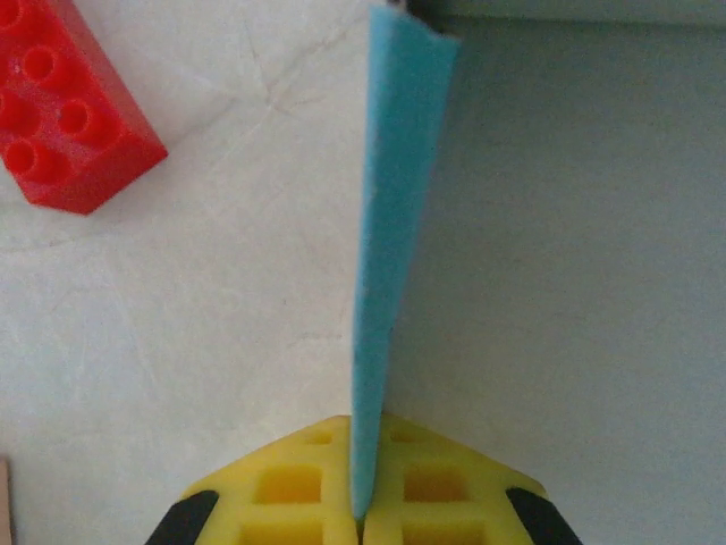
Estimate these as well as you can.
(1) Depth reading at the grey box panel seen at 567,284 (cm)? Return JSON.
Solution: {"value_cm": 11}
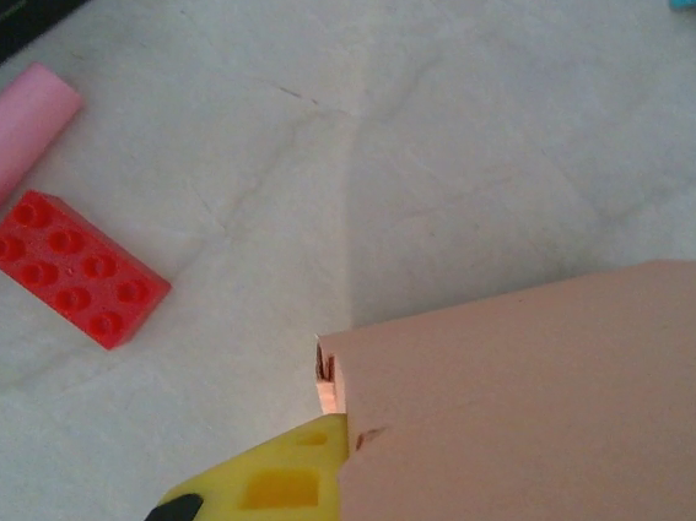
(2) Depth reading at the red brick seen at 76,269 (cm)? Return JSON.
Solution: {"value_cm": 19}
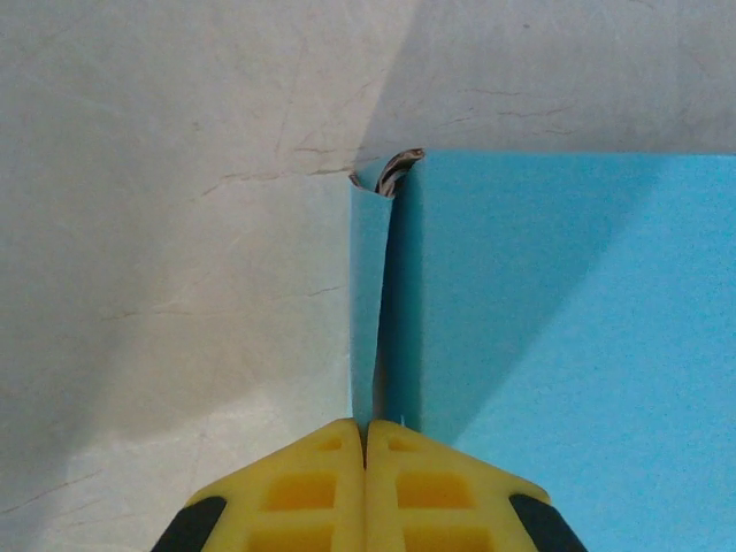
(3) Depth reading at point 346,376 (cm)? Return JSON.
Solution: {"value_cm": 12}
